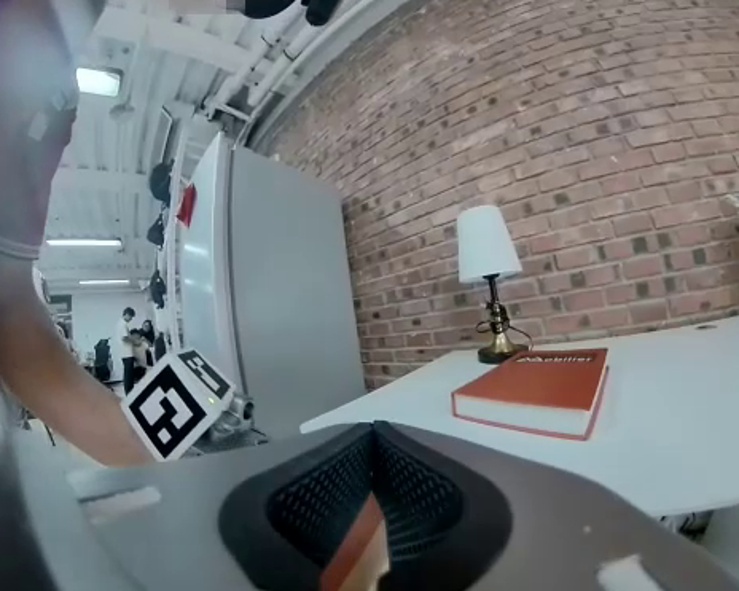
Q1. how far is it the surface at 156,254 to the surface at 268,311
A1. 1586 mm

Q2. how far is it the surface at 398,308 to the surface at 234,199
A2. 685 mm

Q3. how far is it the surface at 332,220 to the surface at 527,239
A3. 738 mm

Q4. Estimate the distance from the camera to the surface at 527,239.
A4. 638 mm

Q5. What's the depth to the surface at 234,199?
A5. 655 mm

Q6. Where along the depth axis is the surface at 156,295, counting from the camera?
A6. 1375 mm

